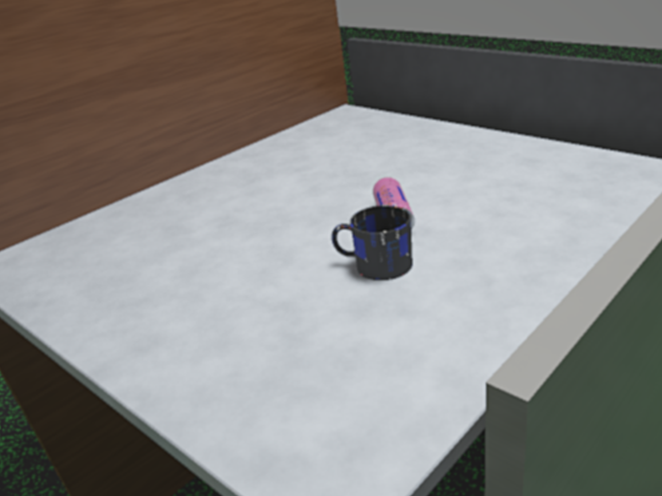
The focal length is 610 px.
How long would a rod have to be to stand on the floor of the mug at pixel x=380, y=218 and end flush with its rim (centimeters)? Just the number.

7.8

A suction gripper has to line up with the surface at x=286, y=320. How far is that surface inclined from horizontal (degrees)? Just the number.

0

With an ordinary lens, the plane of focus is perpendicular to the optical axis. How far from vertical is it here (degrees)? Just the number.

29

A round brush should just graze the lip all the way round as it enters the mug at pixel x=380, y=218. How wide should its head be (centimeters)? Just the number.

8.5

